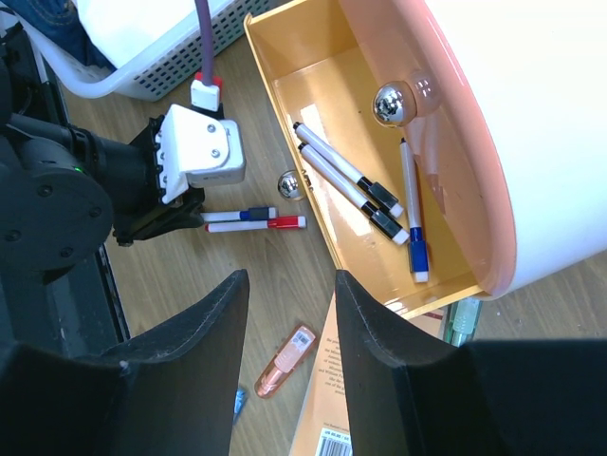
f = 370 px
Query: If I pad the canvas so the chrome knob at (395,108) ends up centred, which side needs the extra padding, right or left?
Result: Right
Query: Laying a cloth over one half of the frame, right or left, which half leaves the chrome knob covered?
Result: Right
